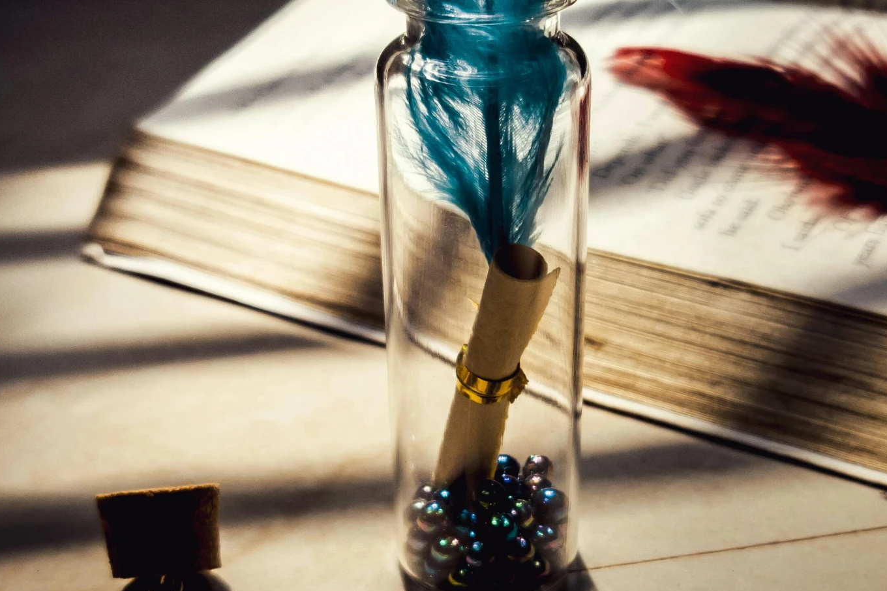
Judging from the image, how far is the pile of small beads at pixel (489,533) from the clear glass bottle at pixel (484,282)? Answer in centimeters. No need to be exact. They're about 3 cm apart.
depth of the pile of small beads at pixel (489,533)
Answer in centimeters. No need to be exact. 23 cm or so.
